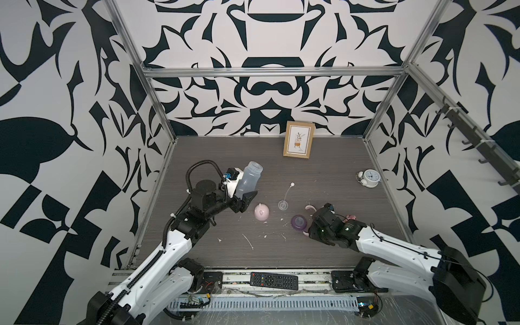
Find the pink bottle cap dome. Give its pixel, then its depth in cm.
(261, 211), 88.2 cm
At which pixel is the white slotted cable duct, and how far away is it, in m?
(342, 303), 0.718 m
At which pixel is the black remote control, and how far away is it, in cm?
(280, 281), 74.5 cm
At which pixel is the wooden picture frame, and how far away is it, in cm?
(299, 135), 109.1 cm
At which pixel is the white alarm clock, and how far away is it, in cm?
(370, 178), 99.9 cm
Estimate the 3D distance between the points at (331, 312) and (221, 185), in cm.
57.6
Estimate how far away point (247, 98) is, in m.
1.069
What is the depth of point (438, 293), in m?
0.430
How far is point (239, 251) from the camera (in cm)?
83.3
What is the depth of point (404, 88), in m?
0.982
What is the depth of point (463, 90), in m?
0.700
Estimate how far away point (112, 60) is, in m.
0.776
